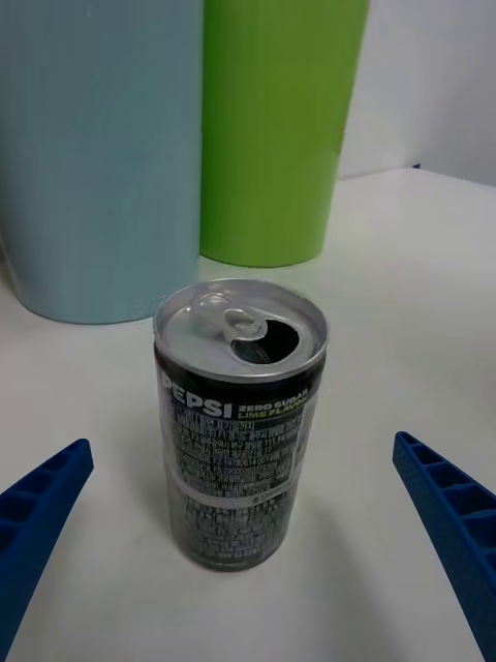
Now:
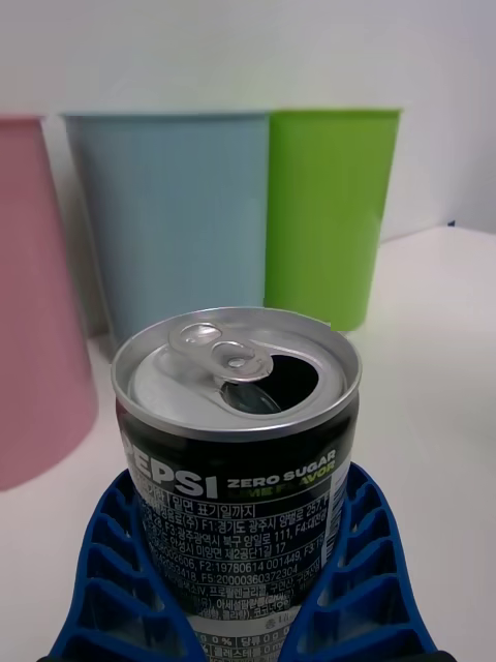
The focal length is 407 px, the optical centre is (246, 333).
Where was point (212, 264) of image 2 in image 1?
[123, 150]
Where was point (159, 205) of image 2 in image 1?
[39, 48]
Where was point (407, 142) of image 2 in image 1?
[376, 61]
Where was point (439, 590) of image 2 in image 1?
[395, 557]
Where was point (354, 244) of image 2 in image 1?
[311, 154]
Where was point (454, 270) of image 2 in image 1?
[418, 209]
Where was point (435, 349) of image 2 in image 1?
[396, 284]
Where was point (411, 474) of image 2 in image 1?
[366, 418]
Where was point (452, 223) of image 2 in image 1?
[417, 166]
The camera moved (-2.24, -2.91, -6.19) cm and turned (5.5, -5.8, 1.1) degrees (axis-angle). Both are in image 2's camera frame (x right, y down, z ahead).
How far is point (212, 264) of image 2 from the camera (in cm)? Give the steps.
Same point in image 1: (123, 150)
Lens distortion: small
Without the rotation = (123, 150) rotated by (-5.5, 5.8, -1.1) degrees = (167, 201)
Parallax in y = 201 - 264 = -63 px
Pixels from centre = 201 - 333 = -132 px
Depth = (focal length * move down - pixels from centre * move ahead) / parallax = (407 * (-2.91) - (-132) * (-6.19)) / (-63) = (-1184.37 - 817.08) / (-63) = -2001.45 / (-63) = 31.8 cm
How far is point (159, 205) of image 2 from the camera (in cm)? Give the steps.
Same point in image 1: (39, 48)
Lens distortion: small
Without the rotation = (39, 48) rotated by (-5.5, 5.8, -1.1) degrees = (94, 116)
Parallax in y = 116 - 205 = -89 px
Pixels from centre = 116 - 333 = -217 px
Depth = (focal length * move down - pixels from centre * move ahead) / parallax = (407 * (-2.91) - (-217) * (-6.19)) / (-89) = (-1184.37 - 1343.23) / (-89) = -2527.6 / (-89) = 28.4 cm
